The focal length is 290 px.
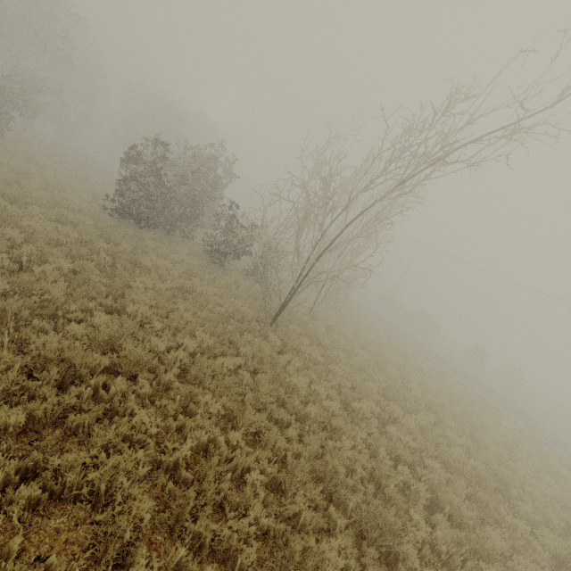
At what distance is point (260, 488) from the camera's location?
14.6ft

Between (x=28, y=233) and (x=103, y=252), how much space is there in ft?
6.50

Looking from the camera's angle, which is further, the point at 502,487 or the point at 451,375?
the point at 451,375

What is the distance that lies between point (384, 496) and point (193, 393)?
15.2 feet

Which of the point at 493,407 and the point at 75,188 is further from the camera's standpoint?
the point at 75,188

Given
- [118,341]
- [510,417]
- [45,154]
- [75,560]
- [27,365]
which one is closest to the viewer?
[75,560]

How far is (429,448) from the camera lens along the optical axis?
8.08 meters

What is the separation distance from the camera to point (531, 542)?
7254mm

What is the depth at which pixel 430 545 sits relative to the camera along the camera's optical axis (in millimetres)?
5332

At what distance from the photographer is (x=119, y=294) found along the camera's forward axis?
8.62 meters

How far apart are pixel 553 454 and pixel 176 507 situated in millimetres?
18528

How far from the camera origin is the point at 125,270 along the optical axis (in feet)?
32.1

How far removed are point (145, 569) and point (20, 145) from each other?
28.5m

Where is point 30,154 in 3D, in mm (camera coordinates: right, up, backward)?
(-18680, 9585, -20938)

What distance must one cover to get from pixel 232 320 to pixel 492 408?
16492mm

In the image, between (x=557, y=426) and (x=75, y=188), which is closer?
(x=75, y=188)

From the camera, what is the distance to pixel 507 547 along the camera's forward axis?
20.4 feet

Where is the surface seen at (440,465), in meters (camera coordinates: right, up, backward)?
(4.01, -4.66, -7.40)

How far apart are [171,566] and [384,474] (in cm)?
487

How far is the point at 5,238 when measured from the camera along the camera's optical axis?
25.5 ft

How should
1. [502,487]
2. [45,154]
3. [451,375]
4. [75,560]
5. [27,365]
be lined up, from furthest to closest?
[45,154] → [451,375] → [502,487] → [27,365] → [75,560]

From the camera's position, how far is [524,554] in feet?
20.1
